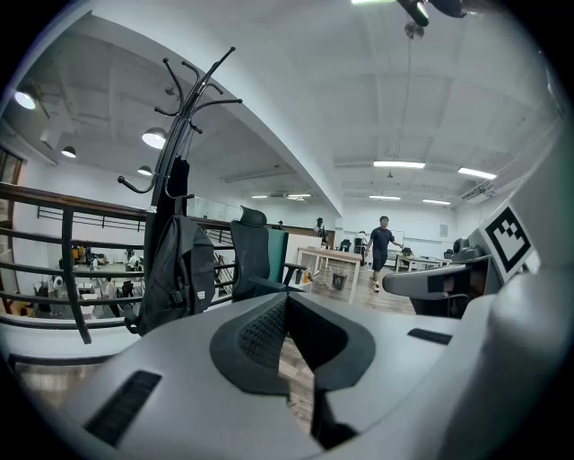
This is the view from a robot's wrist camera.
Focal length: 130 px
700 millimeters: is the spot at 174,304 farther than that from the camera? no
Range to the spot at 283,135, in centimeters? Estimated at 162.6 centimeters.
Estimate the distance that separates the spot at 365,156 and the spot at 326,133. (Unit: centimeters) Looks like 147.9 centimeters.
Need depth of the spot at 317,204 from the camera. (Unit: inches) The spot at 317,204 sits about 241.2 inches away.
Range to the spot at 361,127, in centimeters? About 238.9 centimeters.
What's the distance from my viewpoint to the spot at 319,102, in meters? Maybe 2.022 meters.
